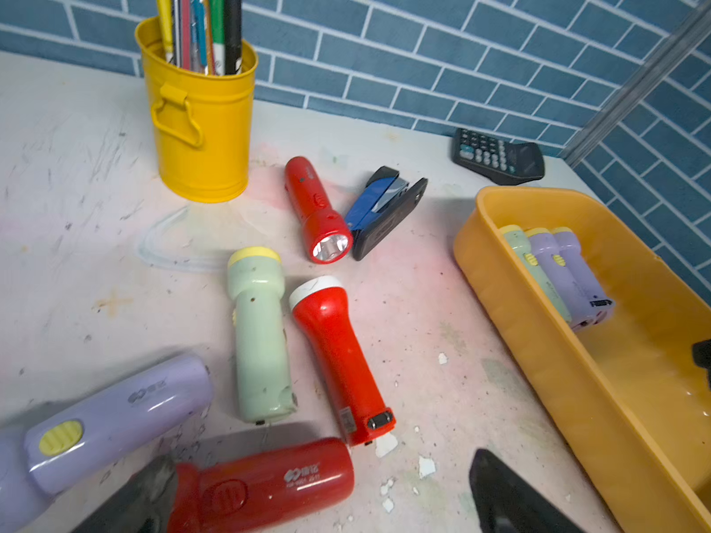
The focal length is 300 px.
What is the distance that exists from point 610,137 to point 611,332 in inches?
20.26

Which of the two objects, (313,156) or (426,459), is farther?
(313,156)

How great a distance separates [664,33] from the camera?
24.26 inches

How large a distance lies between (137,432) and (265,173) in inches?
11.22

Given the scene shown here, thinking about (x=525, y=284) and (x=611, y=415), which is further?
(x=525, y=284)

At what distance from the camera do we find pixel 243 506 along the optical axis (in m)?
0.141

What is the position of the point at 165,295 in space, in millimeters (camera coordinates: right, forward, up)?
(-156, 227, -22)

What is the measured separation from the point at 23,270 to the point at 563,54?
2.623 feet

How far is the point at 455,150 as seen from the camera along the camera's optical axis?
547 millimetres

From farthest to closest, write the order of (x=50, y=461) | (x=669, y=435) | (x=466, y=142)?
(x=466, y=142) → (x=669, y=435) → (x=50, y=461)

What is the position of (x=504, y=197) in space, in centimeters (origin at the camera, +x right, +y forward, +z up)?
(17.0, 37.5, 7.3)

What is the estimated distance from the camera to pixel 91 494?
0.146 m

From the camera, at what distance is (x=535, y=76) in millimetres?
606

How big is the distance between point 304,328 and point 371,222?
13.1 centimetres

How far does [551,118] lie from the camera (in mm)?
692

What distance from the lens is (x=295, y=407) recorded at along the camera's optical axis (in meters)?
0.188

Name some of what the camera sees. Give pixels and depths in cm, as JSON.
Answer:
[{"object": "dark red flashlight", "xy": [266, 485], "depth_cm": 15.0}]

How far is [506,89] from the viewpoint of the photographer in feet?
1.988
